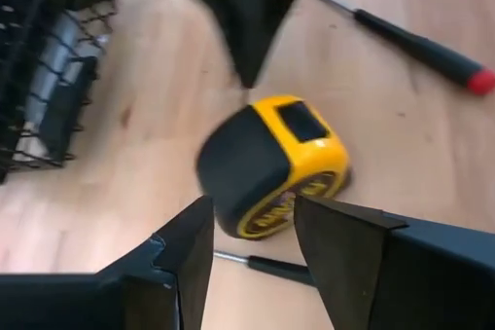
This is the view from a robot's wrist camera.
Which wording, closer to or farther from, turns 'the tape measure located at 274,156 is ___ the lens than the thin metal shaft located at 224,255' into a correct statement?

closer to

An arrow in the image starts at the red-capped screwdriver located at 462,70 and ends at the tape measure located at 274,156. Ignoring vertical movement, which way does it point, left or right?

left

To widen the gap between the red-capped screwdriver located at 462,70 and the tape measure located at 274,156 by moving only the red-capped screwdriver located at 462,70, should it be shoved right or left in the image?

right

